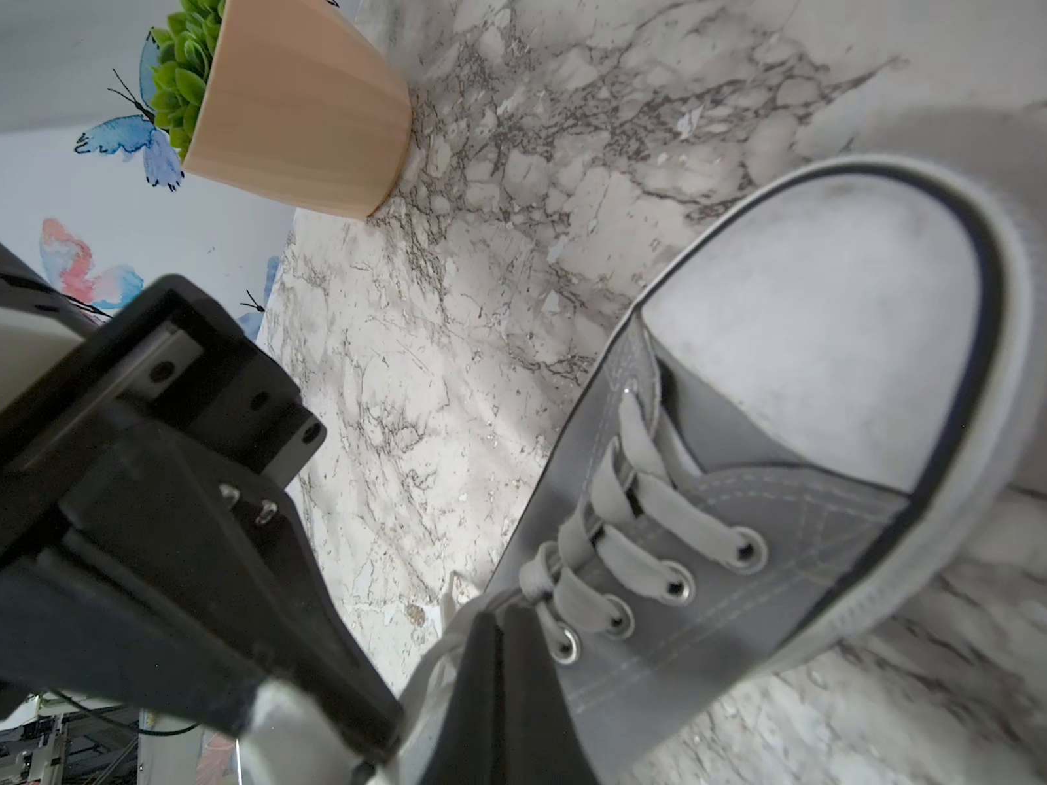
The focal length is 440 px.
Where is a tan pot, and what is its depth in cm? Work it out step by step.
Location: (303, 121)
Edge pixels: (209, 76), (409, 130)
Size in pixels = sqrt((409 - 209)**2 + (130 - 76)**2) = 207 px
Physical size ~ 12.5 cm
Depth = focal length * physical size / size in pixels = 440 * 12.5 / 207 = 26.6 cm
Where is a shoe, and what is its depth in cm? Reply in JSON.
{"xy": [797, 432], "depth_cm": 8.6}
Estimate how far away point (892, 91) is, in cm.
11.9
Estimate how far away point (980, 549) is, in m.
0.096
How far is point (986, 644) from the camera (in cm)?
9.3
